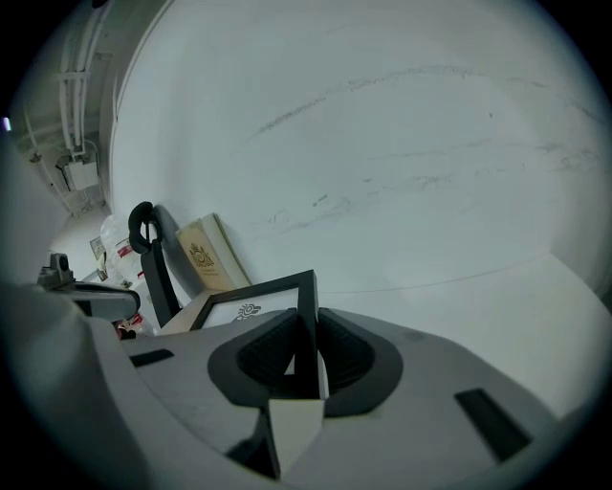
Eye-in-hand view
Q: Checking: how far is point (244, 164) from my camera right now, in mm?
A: I'd estimate 218 mm.
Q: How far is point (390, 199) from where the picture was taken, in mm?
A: 170 mm or so.
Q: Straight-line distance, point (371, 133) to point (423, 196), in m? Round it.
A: approx 0.10 m
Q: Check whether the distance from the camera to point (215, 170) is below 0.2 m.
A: No.
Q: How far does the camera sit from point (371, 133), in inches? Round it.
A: Around 6 in.
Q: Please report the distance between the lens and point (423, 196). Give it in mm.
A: Its depth is about 152 mm.
